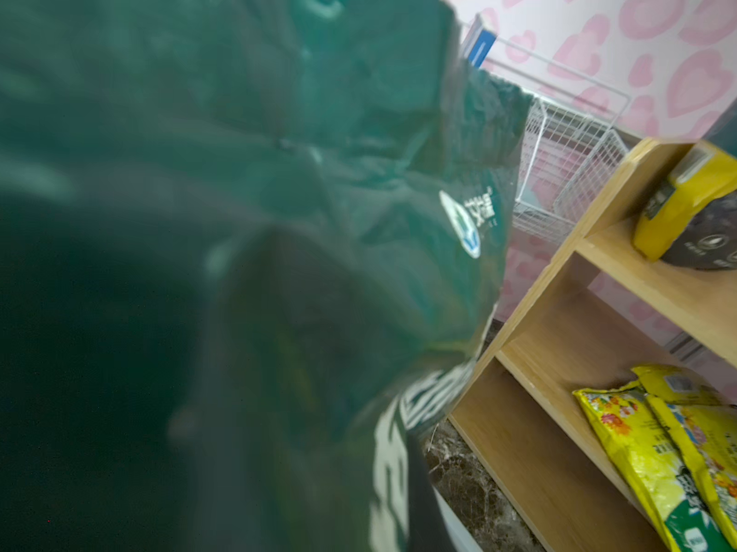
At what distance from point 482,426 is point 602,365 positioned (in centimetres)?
18.2

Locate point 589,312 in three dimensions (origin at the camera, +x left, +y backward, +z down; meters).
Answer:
(-0.337, -0.445, 0.051)

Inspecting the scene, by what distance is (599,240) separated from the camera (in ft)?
0.858

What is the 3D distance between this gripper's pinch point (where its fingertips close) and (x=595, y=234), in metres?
0.276

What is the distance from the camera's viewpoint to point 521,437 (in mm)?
450

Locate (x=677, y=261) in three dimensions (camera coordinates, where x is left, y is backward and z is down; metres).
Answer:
(-0.274, -0.253, -0.012)

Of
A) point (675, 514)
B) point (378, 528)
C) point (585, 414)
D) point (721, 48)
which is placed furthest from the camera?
point (721, 48)

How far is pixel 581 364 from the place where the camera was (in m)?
0.366

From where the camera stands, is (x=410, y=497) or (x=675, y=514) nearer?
(x=410, y=497)

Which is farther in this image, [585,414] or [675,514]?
[585,414]

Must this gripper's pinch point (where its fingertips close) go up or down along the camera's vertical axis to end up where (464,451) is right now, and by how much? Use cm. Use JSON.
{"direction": "down", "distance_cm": 18.7}

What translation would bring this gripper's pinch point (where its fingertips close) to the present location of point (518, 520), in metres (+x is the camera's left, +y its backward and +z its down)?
(-0.191, -0.295, 0.247)

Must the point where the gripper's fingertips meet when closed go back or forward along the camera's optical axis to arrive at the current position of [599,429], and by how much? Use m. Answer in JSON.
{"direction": "forward", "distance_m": 0.195}

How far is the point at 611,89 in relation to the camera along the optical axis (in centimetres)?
43.5

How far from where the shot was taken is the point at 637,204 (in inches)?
11.48

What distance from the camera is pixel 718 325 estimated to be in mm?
209

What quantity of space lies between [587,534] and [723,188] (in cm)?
40.6

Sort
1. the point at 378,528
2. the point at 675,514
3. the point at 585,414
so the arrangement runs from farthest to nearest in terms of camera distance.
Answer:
the point at 585,414, the point at 675,514, the point at 378,528

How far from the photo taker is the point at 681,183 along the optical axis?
0.237m

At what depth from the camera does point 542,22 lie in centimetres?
42.0

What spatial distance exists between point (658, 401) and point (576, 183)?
1.079 ft

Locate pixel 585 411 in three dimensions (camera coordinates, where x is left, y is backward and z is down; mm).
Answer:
(-226, -304, 131)

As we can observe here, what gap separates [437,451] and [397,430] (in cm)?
41.9

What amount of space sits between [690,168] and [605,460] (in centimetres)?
25.8

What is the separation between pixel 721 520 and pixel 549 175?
0.452 meters

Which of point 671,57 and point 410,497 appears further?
point 671,57

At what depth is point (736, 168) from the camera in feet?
0.674
